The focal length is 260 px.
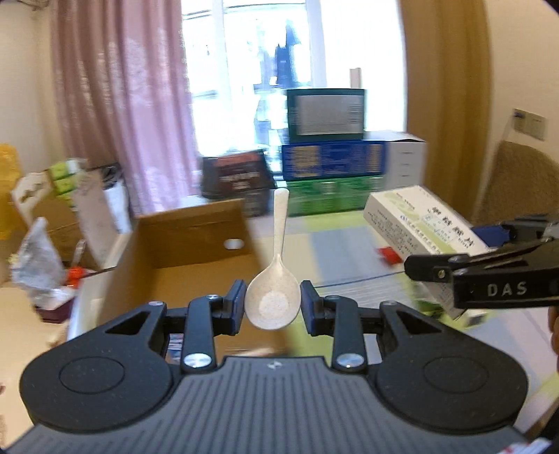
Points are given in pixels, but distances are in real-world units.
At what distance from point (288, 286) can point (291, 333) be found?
9.57 inches

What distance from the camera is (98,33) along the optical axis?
1008mm

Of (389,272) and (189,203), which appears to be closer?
(389,272)

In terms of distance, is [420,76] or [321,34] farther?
[321,34]

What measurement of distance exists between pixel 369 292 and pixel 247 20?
5.898 feet

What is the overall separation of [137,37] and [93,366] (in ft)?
5.71

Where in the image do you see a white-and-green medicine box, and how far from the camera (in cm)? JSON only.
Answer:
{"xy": [423, 227], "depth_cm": 17.4}

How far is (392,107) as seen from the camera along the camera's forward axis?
0.80 metres

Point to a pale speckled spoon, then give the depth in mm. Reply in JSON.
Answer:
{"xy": [274, 293], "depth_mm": 150}

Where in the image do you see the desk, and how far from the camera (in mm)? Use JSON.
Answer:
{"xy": [335, 251], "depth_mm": 522}

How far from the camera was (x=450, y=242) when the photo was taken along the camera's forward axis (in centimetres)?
16.3

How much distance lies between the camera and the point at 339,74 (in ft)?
3.98

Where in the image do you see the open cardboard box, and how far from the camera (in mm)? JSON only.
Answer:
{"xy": [182, 251], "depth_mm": 492}

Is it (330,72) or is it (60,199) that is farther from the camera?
(330,72)

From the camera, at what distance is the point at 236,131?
5.542 ft

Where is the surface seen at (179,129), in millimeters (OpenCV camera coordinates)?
(-577, -565, 1456)

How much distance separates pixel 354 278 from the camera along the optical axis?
17.71 inches

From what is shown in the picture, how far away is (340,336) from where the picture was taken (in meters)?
0.07

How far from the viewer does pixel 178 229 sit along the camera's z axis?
1.534ft

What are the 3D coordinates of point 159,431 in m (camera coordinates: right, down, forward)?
(-0.022, 0.041, 0.034)

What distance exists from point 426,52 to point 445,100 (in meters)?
0.19
